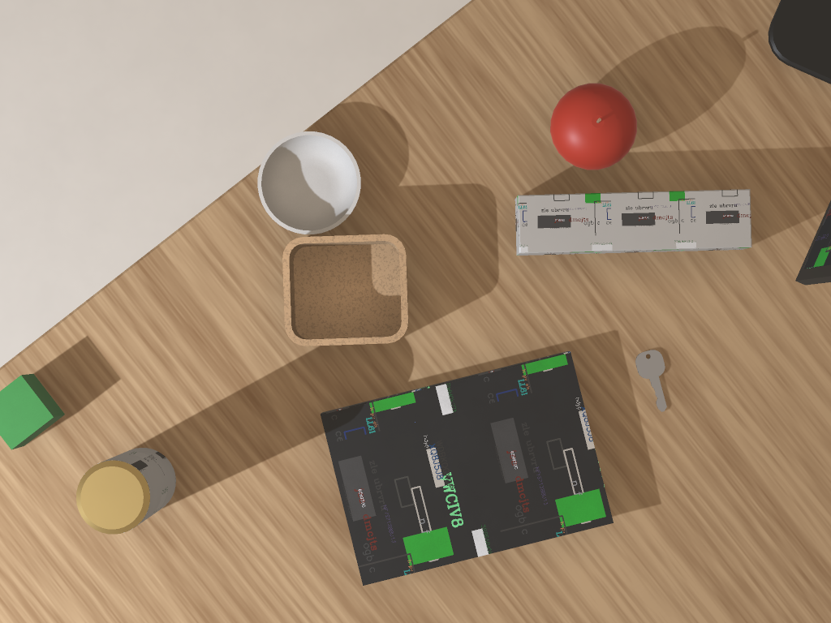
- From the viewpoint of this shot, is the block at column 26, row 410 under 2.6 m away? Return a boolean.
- True
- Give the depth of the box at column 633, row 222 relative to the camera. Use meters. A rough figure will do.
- 1.3 m.
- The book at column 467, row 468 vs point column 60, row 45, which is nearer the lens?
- The book at column 467, row 468.
